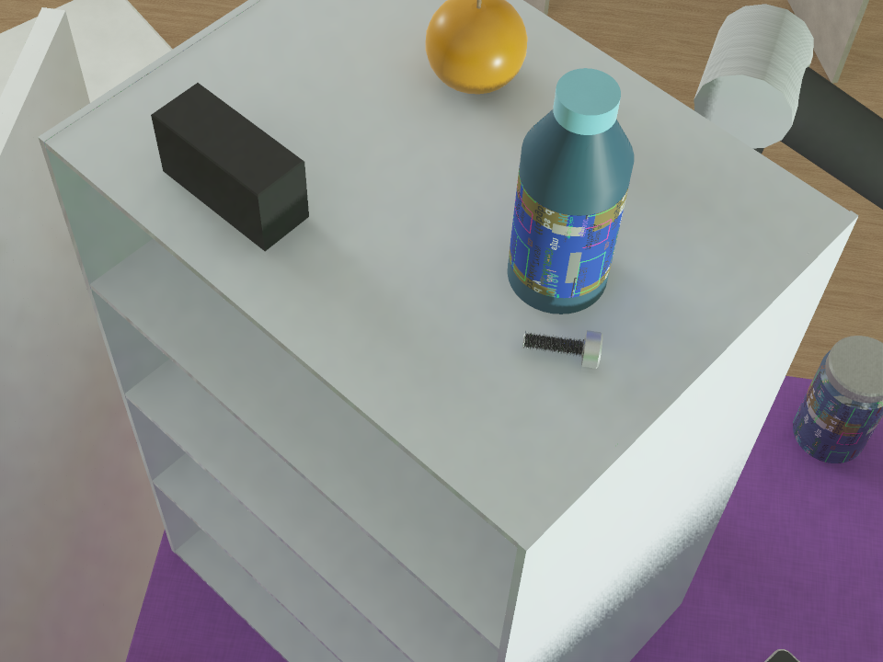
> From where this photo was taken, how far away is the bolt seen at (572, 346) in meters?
around 0.68 meters
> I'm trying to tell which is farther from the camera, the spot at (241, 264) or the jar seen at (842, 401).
the jar seen at (842, 401)
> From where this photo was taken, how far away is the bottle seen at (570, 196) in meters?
around 0.63 meters
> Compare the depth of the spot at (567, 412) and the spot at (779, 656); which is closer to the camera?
the spot at (567, 412)
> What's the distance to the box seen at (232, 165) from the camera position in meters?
around 0.70 meters
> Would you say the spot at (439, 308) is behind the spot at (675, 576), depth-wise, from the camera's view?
nope
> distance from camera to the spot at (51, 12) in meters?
around 1.10 meters
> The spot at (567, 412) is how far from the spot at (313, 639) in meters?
around 0.59 meters
